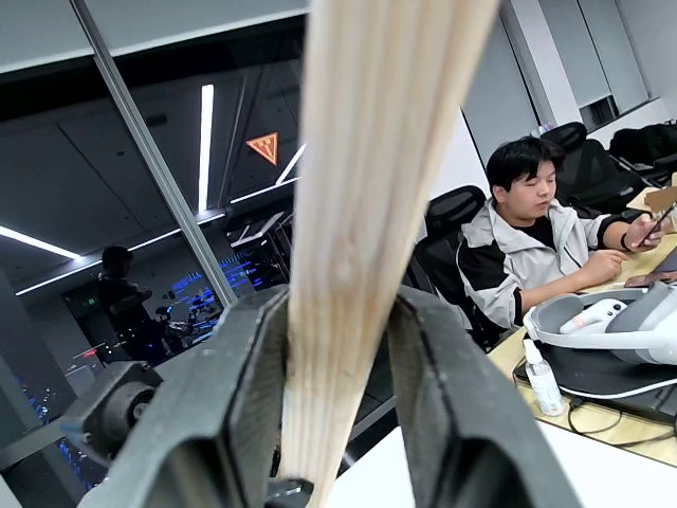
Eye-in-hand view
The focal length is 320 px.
Less than 20 inches from the camera: is that where the point at (496, 306) is? (Y/N) -> N.
When you look at this photo, can you tell me which of the two, the point at (117, 445) or the point at (307, 255), is positioned farther away from the camera that took it? -> point at (117, 445)
How far back from the lens is the point at (276, 293) (inches)? -> 3.3
Is distance camera to the point at (461, 59) smaller than 4 inches? (Y/N) -> Y.
Compare the depth of the point at (575, 298) and the point at (563, 245); which is closer to the camera? -> point at (575, 298)
